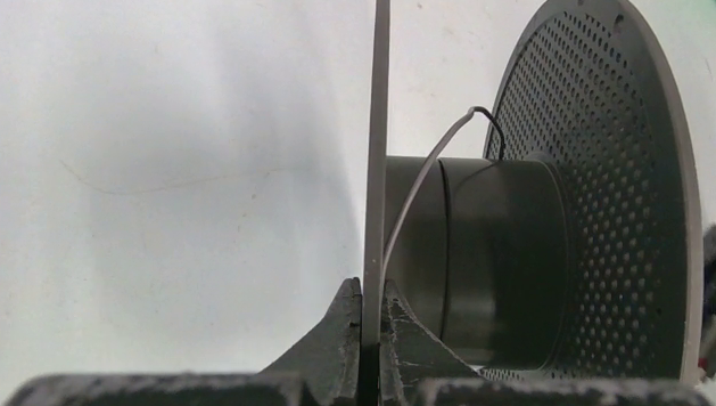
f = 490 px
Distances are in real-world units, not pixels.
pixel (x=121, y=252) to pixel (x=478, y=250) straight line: 28 centimetres
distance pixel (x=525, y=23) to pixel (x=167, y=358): 43 centimetres
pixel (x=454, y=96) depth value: 44 centimetres
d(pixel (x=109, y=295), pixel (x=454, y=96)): 32 centimetres
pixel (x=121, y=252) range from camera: 34 centimetres
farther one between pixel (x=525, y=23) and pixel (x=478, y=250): pixel (x=525, y=23)
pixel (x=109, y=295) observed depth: 33 centimetres
